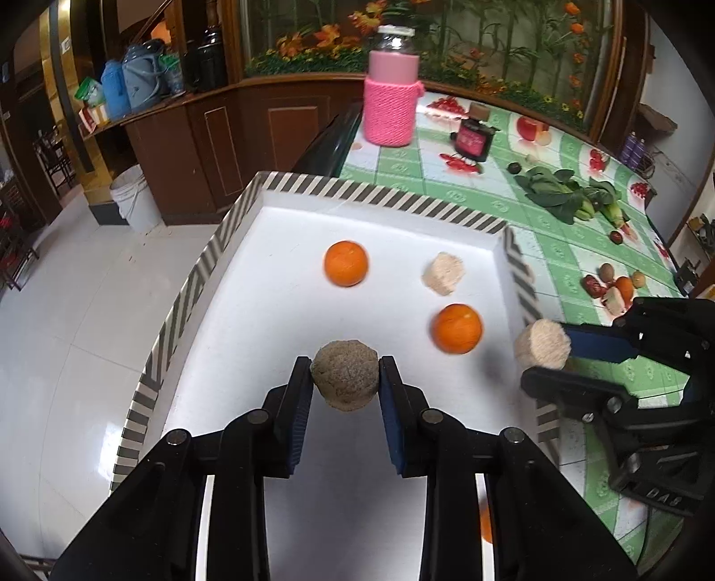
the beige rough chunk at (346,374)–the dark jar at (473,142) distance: 0.394 m
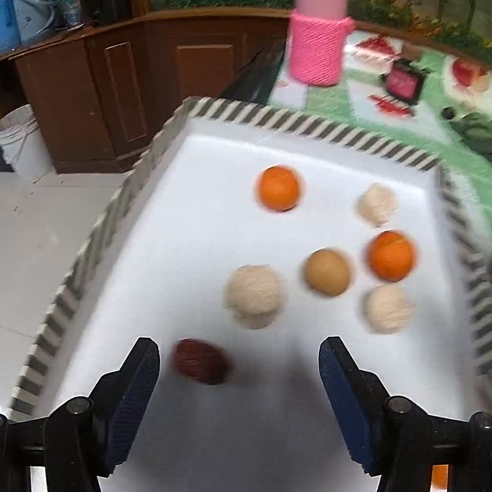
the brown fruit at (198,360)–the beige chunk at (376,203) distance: 0.155 m
